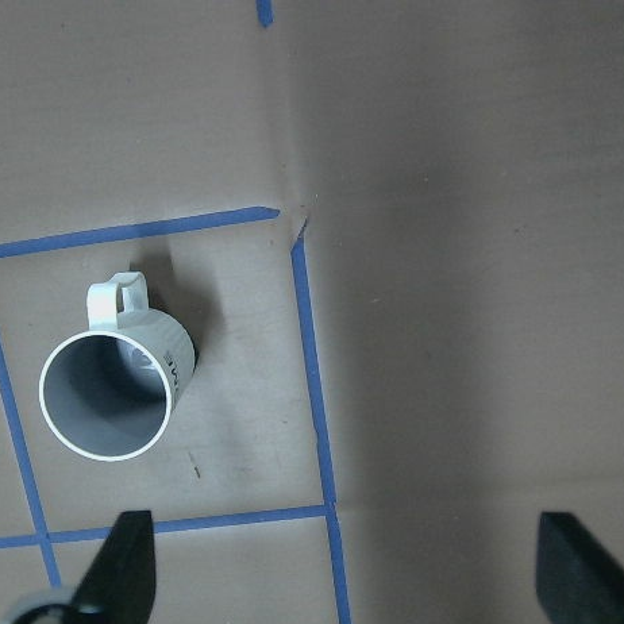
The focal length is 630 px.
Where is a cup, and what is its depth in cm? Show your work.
Pixel: (112, 381)
Edges: (73, 448), (156, 311)
Size in pixels = sqrt((156 - 73)^2 + (448 - 311)^2) = 160 px
Physical size ≈ 11.1 cm
Depth = focal length * physical size / size in pixels = 630 * 11.1 / 160 = 43.7 cm
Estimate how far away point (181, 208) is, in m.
0.448
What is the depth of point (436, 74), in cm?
41.9
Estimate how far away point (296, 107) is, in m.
0.428
